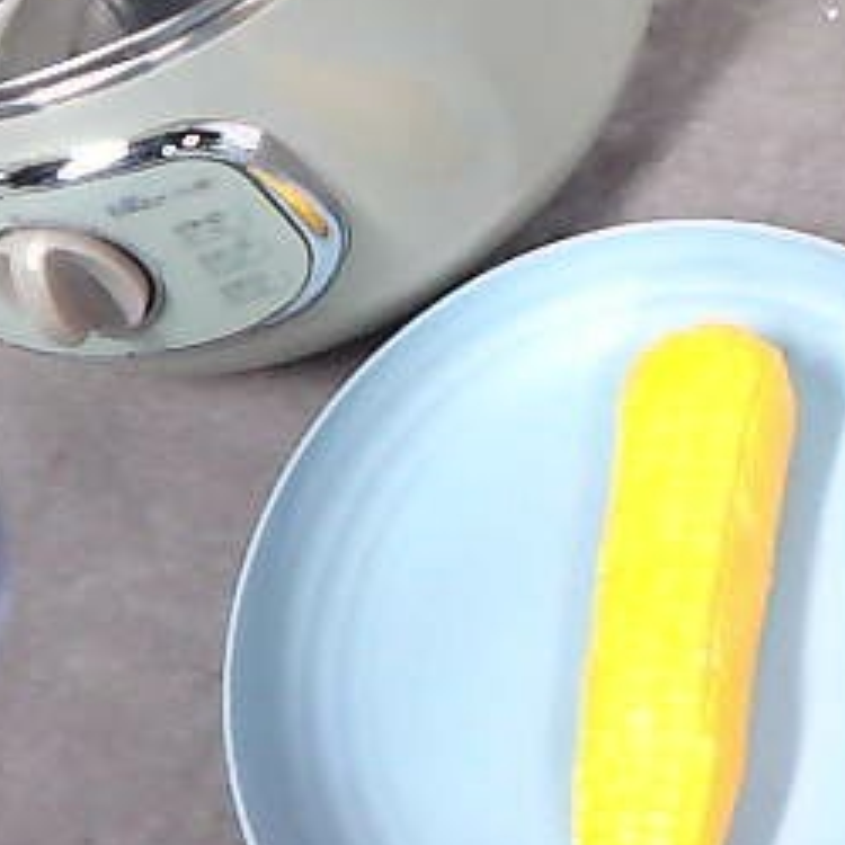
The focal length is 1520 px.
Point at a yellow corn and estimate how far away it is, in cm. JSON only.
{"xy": [708, 400], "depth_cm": 34.6}
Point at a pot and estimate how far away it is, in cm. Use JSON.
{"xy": [363, 21], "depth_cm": 34.7}
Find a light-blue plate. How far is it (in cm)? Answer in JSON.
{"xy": [417, 586], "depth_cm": 38.1}
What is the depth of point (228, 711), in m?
0.35
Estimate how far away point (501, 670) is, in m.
0.36
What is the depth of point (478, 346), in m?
0.41
